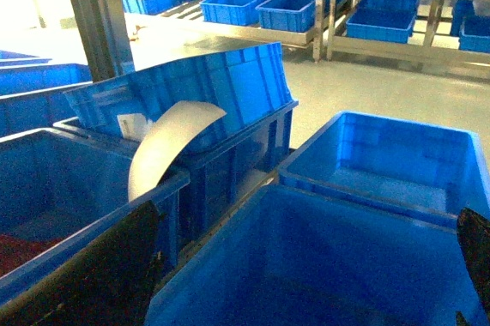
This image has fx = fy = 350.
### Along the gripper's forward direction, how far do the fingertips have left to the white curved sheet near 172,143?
34.6 cm ahead.

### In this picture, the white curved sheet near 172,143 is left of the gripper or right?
From what I can see, left.

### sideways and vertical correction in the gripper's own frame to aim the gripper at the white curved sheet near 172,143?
It's 16.0 cm to the left and 18.7 cm down.

